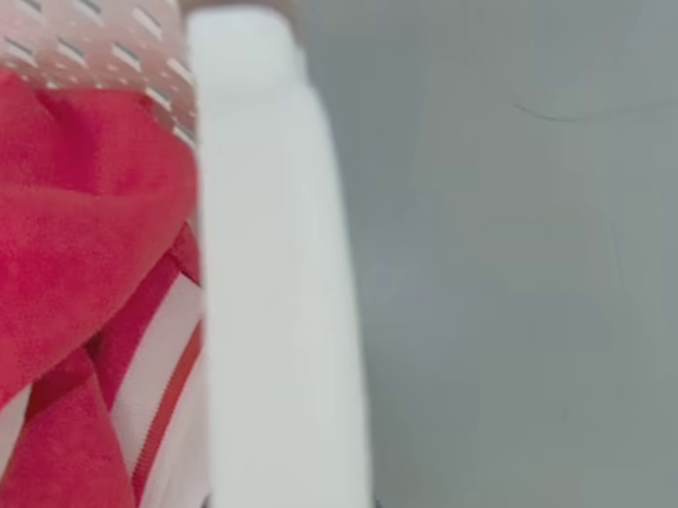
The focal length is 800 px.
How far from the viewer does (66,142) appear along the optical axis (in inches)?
6.25

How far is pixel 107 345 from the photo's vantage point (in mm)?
151

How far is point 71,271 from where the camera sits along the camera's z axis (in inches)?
5.47

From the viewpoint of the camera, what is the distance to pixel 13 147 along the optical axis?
0.150m

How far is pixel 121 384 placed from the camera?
151 millimetres
